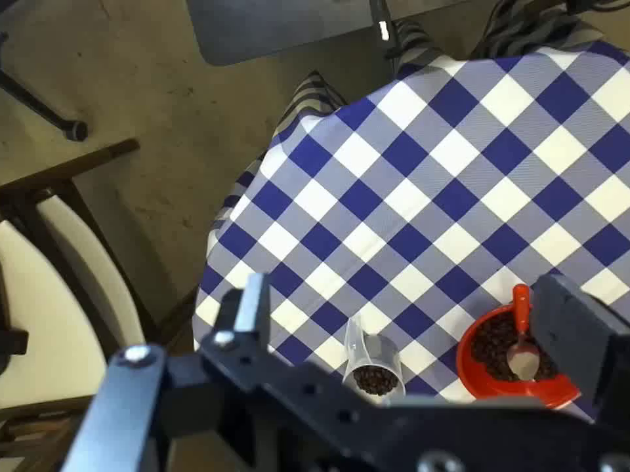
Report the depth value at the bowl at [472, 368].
65.0 cm
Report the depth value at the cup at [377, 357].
63.7 cm
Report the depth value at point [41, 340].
104.5 cm
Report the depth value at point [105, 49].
134.3 cm
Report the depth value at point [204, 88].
134.2 cm
